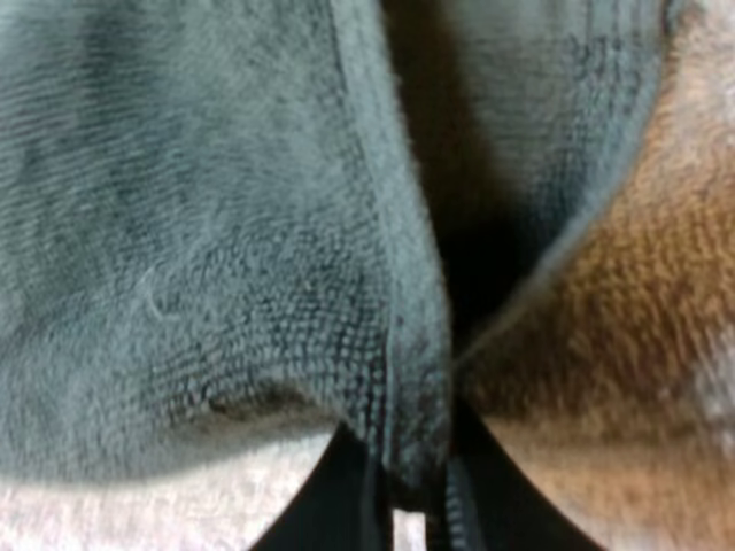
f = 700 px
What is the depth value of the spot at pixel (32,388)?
approx. 0.162 m

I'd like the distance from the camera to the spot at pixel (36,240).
approx. 0.163 m

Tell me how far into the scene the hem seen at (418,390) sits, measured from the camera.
approx. 0.110 m

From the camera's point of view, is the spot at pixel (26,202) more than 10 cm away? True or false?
true

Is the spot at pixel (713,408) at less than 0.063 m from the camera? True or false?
false

